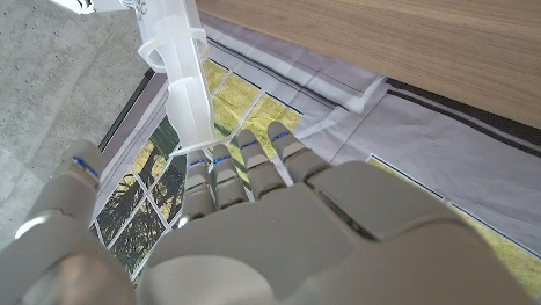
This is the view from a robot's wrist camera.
How far are the spot at 148,227 and the plunger at 188,103 from each other?
A. 286mm B. 576mm
B. 576mm
What's the depth to the spot at 42,115?
A. 680mm B. 402mm
A. 680mm
Camera distance of the plunger at 188,103?
A. 787mm B. 362mm C. 166mm D. 76mm
C. 166mm
depth of the spot at 518,27
A. 659mm B. 302mm C. 63mm D. 138mm
B. 302mm
The spot at 430,27: more than 160mm from the lens or not?
A. No B. Yes
B. Yes
Give me the depth of the spot at 114,55.
A. 1401mm B. 753mm
B. 753mm
